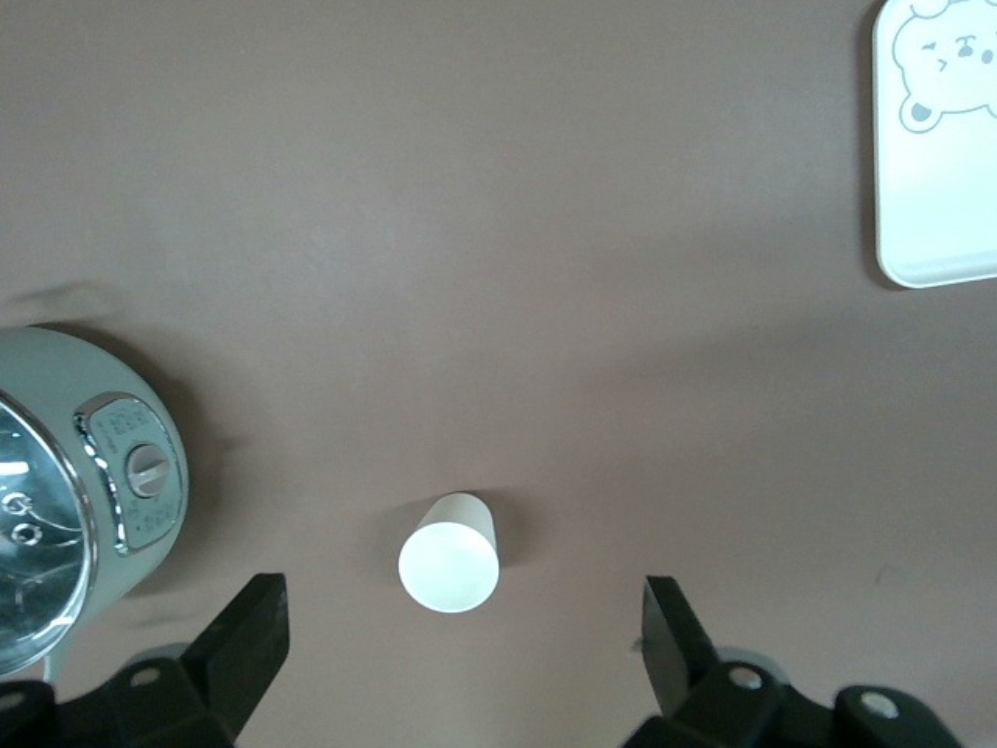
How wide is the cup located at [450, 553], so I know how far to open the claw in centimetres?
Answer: Around 7.2cm, I'd say.
